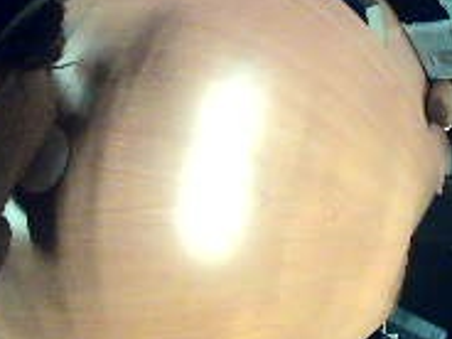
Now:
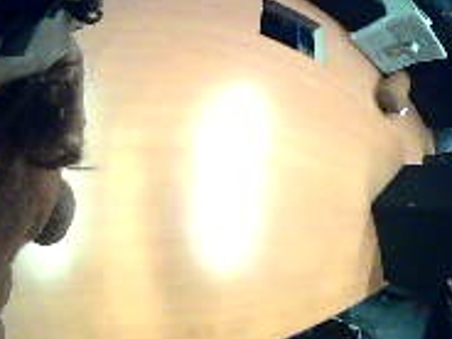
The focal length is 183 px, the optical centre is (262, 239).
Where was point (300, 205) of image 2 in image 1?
[344, 245]
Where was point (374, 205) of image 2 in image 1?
[414, 236]
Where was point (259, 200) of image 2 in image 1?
[290, 242]
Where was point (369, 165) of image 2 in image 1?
[412, 187]
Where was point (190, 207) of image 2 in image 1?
[157, 264]
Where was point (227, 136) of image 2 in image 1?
[249, 110]
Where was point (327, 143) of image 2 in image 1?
[385, 153]
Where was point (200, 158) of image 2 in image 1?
[183, 153]
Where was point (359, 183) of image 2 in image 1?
[402, 209]
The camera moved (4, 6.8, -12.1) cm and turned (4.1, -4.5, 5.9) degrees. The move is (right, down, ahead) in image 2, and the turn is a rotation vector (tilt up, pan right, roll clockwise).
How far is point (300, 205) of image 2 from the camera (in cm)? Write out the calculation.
In image 1: (344, 245)
Lens distortion: small
With the camera's turn undone = (344, 245) rotated by (-4.1, 4.5, -5.9) degrees = (363, 249)
Disparity in x = 363 - 300 = 63 px
Pixels from centre = 363 - 262 = 101 px
Depth = (focal length * move right - pixels from centre * move ahead) / disparity = (183 * 4 - 101 * (-12.1)) / 63 = (732 - (-1222.1)) / 63 = 1954.1 / 63 = 31.0 cm
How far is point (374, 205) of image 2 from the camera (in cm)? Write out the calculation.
In image 1: (414, 236)
Lens distortion: too large to triangulate
Depth by eye: about 39.4 cm
